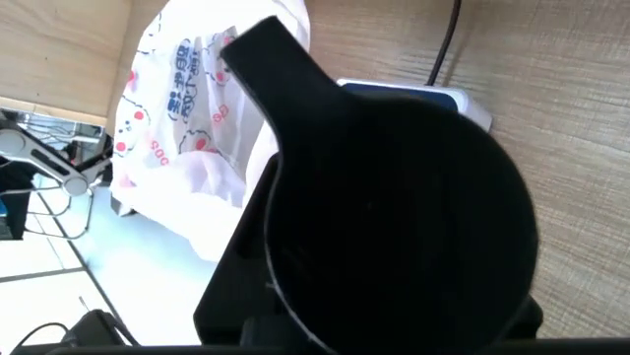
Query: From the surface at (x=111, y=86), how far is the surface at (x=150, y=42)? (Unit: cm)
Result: Roughly 31.9 cm.
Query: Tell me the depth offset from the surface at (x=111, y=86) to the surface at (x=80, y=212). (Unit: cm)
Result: About 186.9 cm further away.
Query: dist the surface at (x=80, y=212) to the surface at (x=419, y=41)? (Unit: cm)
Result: Around 299.9 cm.
